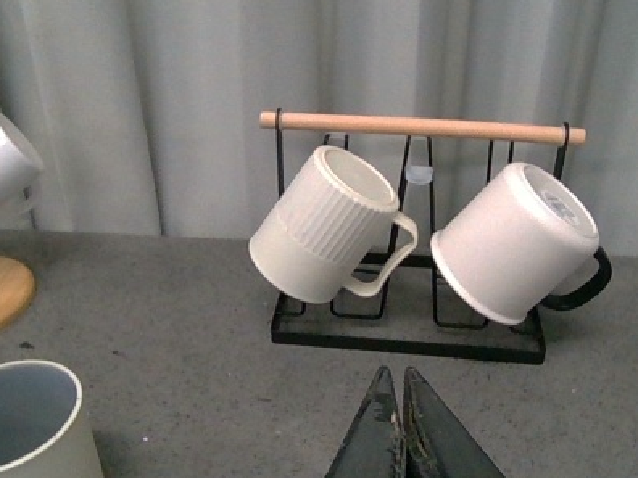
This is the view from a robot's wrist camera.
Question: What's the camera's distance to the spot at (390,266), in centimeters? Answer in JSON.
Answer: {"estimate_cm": 50.0}

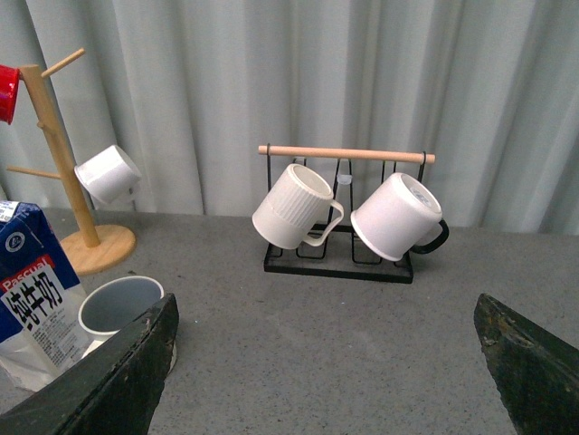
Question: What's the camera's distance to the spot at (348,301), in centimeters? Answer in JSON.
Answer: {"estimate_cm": 50.1}

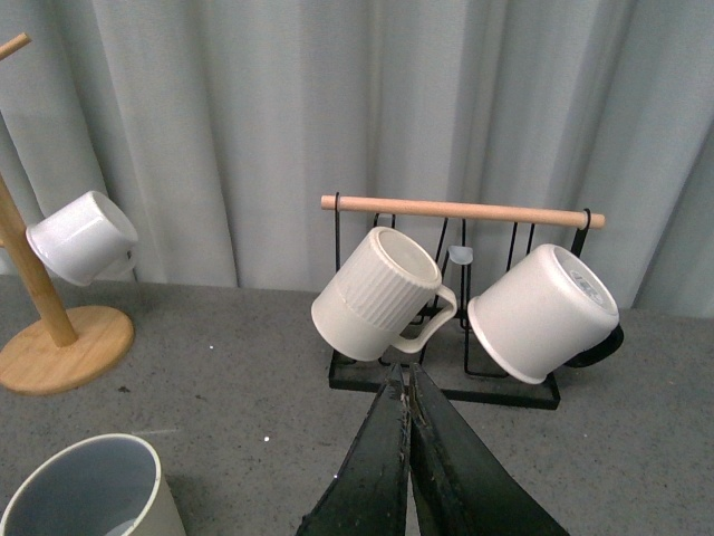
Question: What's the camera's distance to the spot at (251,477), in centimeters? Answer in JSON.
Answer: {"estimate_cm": 36.1}

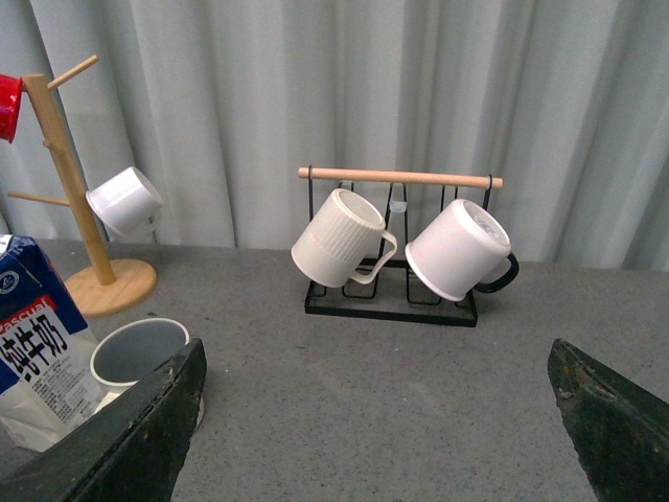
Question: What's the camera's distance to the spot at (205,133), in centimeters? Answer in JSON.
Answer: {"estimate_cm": 59.9}

